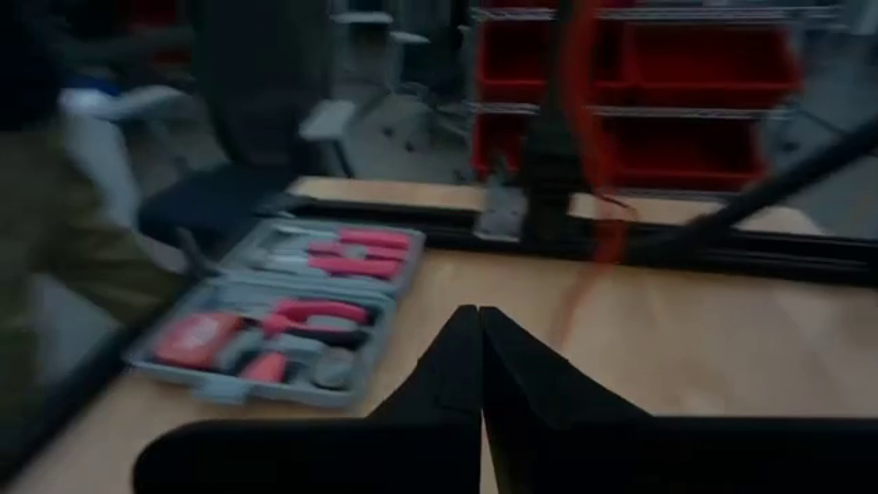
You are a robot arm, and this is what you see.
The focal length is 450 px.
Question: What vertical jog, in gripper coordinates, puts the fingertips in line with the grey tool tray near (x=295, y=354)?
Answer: down 15.9 centimetres

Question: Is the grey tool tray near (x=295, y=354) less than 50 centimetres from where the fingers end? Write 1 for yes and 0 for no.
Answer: 1

